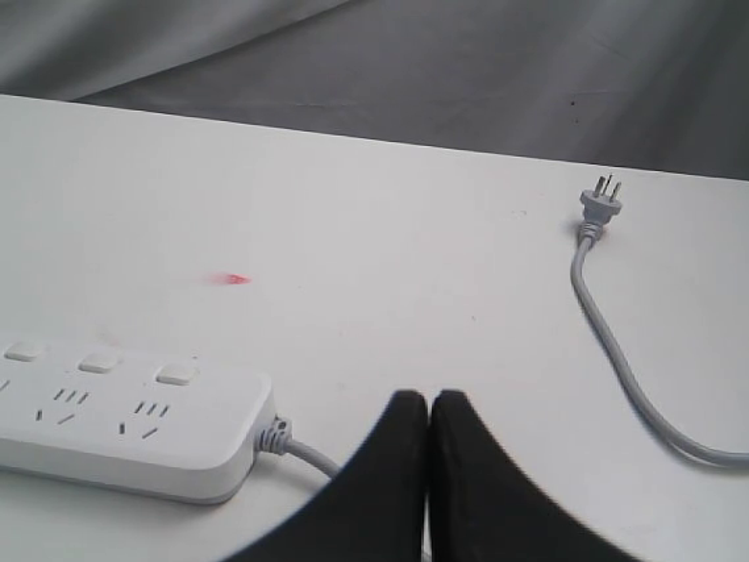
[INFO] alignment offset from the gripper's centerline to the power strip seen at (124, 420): 13.6 centimeters left / 8.8 centimeters down
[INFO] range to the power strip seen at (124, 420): 30.1 centimeters
